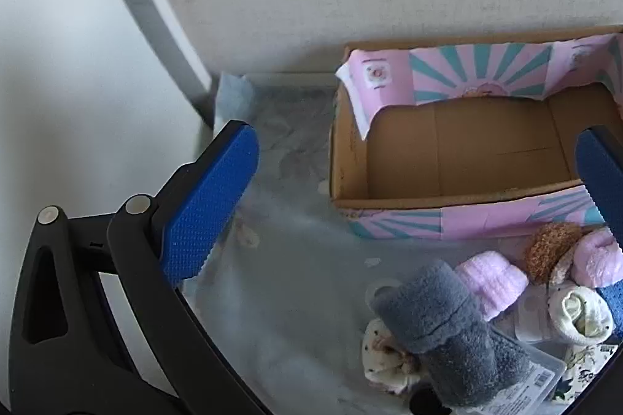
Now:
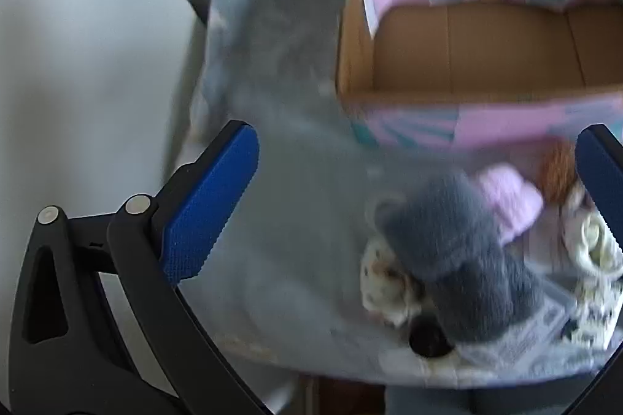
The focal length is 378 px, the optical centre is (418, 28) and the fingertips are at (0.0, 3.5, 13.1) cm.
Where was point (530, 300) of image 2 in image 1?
[515, 367]
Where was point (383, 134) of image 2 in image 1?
[378, 229]
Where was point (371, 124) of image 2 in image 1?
[364, 222]
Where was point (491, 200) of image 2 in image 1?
[475, 284]
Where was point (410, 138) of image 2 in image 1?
[403, 231]
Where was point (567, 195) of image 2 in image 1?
[551, 273]
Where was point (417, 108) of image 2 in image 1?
[402, 210]
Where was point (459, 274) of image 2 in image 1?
[445, 348]
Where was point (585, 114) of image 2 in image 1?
[563, 201]
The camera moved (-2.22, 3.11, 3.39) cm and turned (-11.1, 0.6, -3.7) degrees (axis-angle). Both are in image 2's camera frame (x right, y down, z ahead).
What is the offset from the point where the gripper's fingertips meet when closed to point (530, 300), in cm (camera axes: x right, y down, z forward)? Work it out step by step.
Match in image 1: (515, 367)
Lens distortion: large, but it mostly cancels out here
With the camera's turn undone = (515, 367) rotated by (11.1, -0.6, 3.7) degrees = (481, 257)
Disparity in x = 481 − 530 = -49 px
Pixels from centre = 481 − 418 = 63 px
Depth = (focal length × move right − pixels from centre × move ahead) / disparity = (378 × (-2.22) − 63 × 3.39) / (-49) = (-839.16 − 213.57) / (-49) = -1052.73 / (-49) = 21.5 cm
Right of the camera ≈ 8.2 cm
Down from the camera ≈ 20.1 cm
From the fingertips = (right, down, depth) − fingertips = (8.2, 20.1, 21.5) − (0.0, 3.5, 13.1) = (8.2, 16.6, 8.4) cm
Would closing now pinch that exact spot? no
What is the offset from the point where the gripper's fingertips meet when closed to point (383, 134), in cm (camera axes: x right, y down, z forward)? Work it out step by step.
Match in image 1: (378, 229)
Lens distortion: too large to triangulate
Depth ≈ 30.0 cm
Right of the camera ≈ -2.8 cm
Down from the camera ≈ 8.7 cm
From the fingertips = (right, down, depth) − fingertips = (-2.8, 8.7, 30.0) − (0.0, 3.5, 13.1) = (-2.8, 5.2, 16.9) cm
Would closing now pinch that exact spot? no
